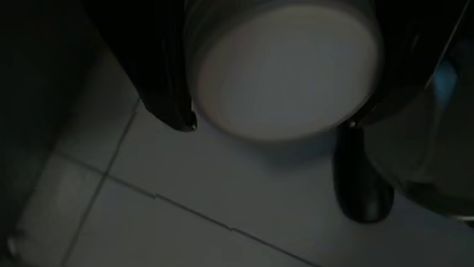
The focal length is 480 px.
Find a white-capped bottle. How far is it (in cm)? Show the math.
Position in the image: (283, 64)
Edges: (187, 11), (372, 11)
Apparent size = 372 - 187 = 185 px
Real size ~ 3.0 cm
Distance from the camera = focal length * real size / apparent size = 480 * 3.0 / 185 = 7.8 cm
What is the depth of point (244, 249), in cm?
59.9
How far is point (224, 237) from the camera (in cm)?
60.3
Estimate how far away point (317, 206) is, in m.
0.601
